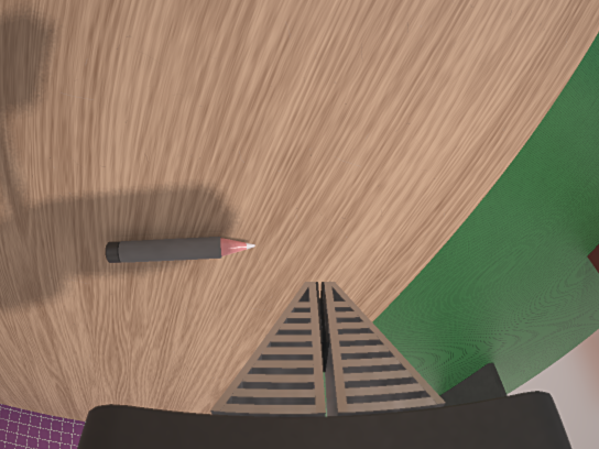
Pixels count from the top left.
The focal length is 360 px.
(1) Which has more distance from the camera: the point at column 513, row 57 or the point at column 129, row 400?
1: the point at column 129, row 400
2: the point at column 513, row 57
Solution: 1
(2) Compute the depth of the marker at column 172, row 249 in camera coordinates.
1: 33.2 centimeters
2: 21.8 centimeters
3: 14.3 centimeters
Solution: 2
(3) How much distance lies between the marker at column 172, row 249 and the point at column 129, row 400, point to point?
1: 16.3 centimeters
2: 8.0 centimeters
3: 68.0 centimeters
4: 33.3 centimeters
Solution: 4
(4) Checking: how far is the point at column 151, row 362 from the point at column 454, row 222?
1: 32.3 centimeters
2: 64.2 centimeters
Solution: 1
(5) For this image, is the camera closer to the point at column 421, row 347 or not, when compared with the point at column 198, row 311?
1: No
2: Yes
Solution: 1
